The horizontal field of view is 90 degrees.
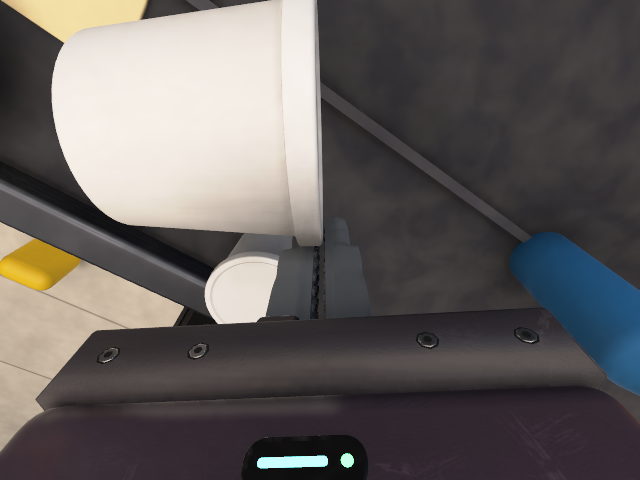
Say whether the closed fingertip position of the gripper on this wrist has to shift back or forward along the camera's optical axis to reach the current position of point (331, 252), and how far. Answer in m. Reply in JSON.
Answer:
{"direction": "back", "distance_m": 0.035}

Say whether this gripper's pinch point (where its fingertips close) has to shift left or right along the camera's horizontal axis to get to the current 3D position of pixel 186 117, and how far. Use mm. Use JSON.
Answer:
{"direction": "left", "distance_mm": 39}

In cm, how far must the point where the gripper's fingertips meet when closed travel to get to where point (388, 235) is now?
21.1

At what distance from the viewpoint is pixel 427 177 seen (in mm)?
327

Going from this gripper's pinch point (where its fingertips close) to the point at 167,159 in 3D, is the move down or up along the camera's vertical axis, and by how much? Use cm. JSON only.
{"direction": "up", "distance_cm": 2.2}

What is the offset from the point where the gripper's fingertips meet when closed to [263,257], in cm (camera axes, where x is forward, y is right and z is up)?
(10.7, -4.9, -1.7)

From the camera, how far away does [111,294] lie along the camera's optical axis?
1.438 metres

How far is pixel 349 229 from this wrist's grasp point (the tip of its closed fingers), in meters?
0.196

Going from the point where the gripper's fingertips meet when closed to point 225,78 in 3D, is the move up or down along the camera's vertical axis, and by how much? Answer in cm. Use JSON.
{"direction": "up", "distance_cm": 4.3}

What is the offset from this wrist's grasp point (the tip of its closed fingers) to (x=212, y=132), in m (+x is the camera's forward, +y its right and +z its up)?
(-0.072, -0.032, 0.029)

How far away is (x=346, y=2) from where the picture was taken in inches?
10.17

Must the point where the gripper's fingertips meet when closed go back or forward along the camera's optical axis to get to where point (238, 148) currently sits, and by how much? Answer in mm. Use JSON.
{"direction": "back", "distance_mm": 71}

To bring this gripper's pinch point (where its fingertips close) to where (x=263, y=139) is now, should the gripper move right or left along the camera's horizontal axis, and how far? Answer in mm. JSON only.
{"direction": "left", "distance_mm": 17}

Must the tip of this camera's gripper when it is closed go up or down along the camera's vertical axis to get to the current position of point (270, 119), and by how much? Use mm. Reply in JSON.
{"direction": "up", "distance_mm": 31}

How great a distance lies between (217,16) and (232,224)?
0.065 meters

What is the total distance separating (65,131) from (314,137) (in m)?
0.076

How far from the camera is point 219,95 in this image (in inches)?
3.51

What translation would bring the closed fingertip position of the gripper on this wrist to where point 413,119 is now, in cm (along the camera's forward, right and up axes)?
(13.7, 8.7, 11.1)

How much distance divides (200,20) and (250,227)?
0.217 feet

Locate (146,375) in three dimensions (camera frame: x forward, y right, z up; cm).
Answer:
(6.6, -3.6, -2.8)
